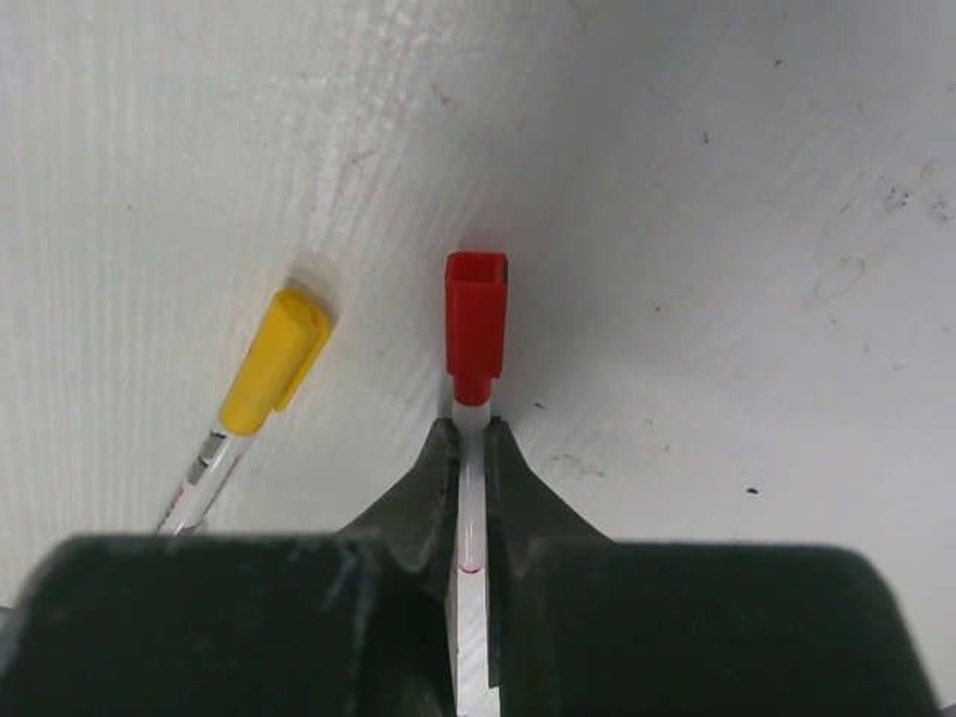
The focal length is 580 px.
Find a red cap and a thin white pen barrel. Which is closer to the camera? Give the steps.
Red cap: pixel (475, 275), depth ~ 11.7 cm
Thin white pen barrel: pixel (220, 451), depth ~ 16.1 cm
Comparison: 11.7 < 16.1
Answer: red cap
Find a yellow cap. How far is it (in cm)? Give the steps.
Location: (293, 332)
Endpoints: (249, 353), (302, 379)
Span in pixels = sqrt((302 - 249)**2 + (379 - 353)**2) = 59 px
True span ~ 1.3 cm
Distance = focal length * true span / span in pixels = 580 * 1.3 / 59 = 12.8 cm
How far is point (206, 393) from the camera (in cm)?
14.8
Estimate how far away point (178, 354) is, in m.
0.14
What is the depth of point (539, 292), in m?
0.13
